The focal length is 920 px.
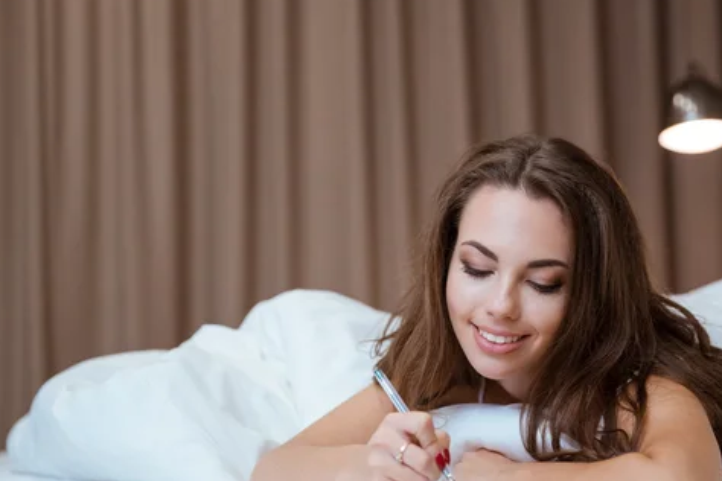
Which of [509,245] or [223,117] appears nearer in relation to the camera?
[509,245]

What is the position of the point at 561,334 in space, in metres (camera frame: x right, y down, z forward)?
(0.26, 0.12, 1.21)

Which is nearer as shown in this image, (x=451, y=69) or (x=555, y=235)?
(x=555, y=235)

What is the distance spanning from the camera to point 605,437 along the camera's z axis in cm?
116

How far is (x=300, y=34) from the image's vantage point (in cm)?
290

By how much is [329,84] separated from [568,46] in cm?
80

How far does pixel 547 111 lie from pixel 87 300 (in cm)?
156

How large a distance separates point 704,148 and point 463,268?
159 cm

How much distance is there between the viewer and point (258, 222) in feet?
9.25

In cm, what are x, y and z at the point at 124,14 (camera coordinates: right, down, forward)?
(-73, -70, 287)

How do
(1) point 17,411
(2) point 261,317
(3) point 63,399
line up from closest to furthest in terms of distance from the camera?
1. (3) point 63,399
2. (2) point 261,317
3. (1) point 17,411

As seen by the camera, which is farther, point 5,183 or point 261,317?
point 5,183

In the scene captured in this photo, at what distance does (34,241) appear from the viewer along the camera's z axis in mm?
2785

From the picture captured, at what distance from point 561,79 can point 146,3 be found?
133cm

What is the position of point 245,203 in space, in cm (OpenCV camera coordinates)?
(-35, -11, 279)

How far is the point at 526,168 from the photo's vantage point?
127 cm

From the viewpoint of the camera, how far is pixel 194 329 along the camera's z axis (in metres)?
2.79

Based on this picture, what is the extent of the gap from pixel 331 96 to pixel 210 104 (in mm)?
368

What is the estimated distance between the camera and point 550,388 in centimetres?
123

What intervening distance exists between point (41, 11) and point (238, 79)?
26.4 inches

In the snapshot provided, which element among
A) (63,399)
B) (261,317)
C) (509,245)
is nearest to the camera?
(509,245)

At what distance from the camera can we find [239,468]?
4.24 ft

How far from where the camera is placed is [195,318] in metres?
2.78
